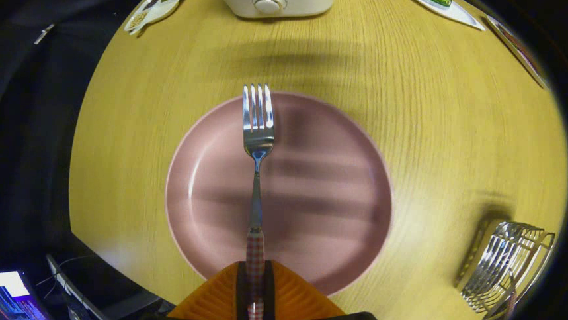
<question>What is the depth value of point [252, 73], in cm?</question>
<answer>21.4</answer>
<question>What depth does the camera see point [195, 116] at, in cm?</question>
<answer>22.4</answer>
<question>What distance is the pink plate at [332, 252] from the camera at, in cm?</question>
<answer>17.0</answer>
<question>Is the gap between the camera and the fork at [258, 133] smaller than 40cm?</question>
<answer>Yes.</answer>
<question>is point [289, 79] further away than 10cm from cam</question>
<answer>Yes.</answer>
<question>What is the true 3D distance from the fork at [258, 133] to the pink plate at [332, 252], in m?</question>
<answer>0.134</answer>
